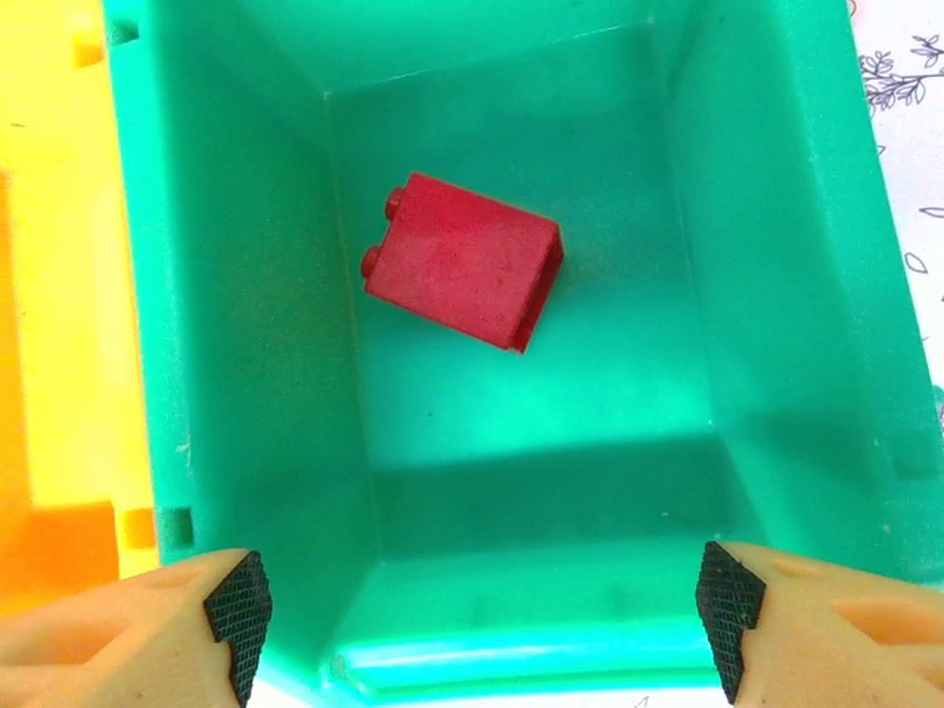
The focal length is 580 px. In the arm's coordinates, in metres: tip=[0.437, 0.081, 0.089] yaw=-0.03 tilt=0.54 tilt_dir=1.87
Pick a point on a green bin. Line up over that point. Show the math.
Green bin: pixel (221, 295)
Going straight down, the gripper lands at: (529, 496)
Offset right in the image ≈ -0.051 m
Offset up in the image ≈ 0.048 m
Image right, in the arm's axes = (cos(yaw), sin(yaw)) = (cos(-0.03), sin(-0.03)) = (1.000, -0.030)
Image up, in the arm's axes = (-sin(yaw), cos(yaw)) = (0.030, 1.000)
Move = offset right × image right + offset up × image up = -0.051 × (1.000, -0.030) + 0.048 × (0.030, 1.000) = (-0.050, 0.050) m
Goal = tip + move = (0.437, 0.081) + (-0.050, 0.050) = (0.387, 0.131) m
Distance to move = √((-0.050)² + 0.050²) = 0.071 m
Lined up already (within 0.02 m)? 0.071 ≥ 0.02, so no
